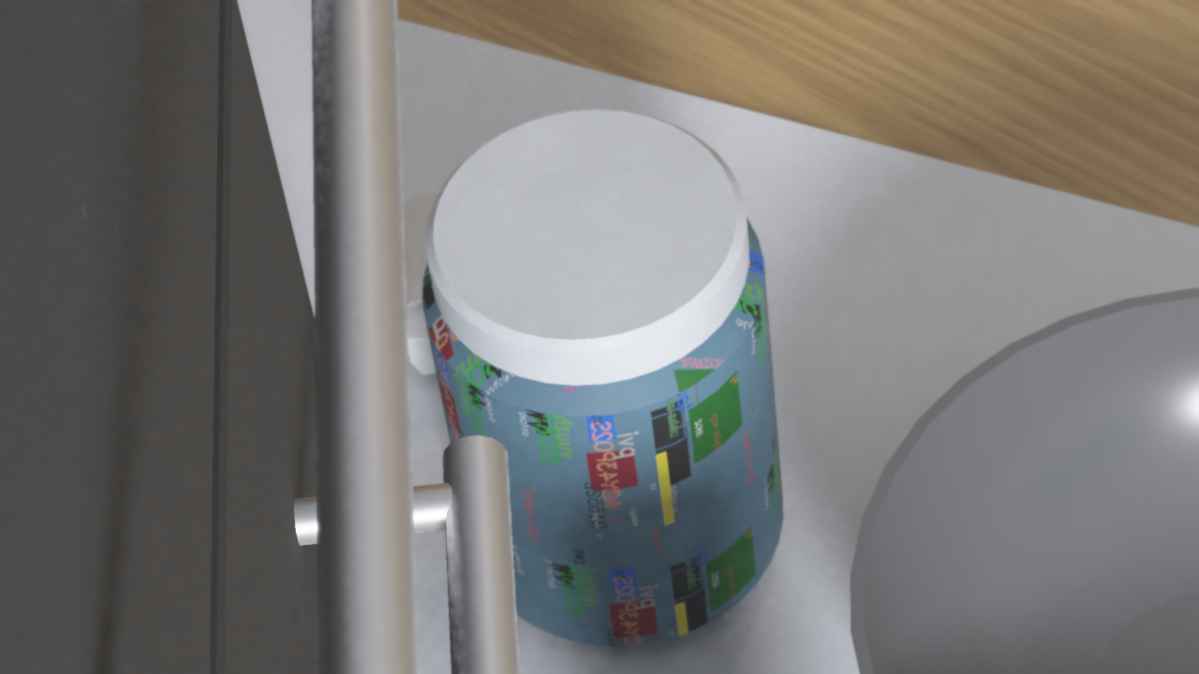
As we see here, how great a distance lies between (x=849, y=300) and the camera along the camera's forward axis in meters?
0.858

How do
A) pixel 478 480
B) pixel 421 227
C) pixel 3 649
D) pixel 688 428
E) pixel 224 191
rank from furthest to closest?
pixel 421 227
pixel 688 428
pixel 478 480
pixel 224 191
pixel 3 649

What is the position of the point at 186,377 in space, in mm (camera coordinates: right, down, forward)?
(-56, 6, 453)

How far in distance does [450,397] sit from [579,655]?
0.084 m

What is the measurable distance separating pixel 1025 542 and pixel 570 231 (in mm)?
140

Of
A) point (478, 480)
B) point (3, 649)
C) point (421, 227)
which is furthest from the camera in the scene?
point (421, 227)

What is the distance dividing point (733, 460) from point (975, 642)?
72mm

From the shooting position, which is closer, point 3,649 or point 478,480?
point 3,649

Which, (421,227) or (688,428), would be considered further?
(421,227)

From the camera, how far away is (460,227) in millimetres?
732

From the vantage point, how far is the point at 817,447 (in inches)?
32.66

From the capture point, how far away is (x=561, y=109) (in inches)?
35.83

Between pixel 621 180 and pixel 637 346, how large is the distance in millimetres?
45

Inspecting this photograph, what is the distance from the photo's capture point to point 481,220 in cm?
73.3

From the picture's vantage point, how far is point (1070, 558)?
78.9 centimetres

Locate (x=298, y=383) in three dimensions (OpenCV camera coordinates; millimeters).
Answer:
(-52, 8, 577)

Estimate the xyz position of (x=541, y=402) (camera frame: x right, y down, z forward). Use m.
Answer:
(-0.012, 0.014, 0.723)

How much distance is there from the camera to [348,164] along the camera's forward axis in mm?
404

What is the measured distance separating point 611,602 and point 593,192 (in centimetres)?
10.2

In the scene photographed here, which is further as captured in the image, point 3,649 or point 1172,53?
point 1172,53

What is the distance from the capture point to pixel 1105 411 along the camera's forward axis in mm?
792

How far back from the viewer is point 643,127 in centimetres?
74.6
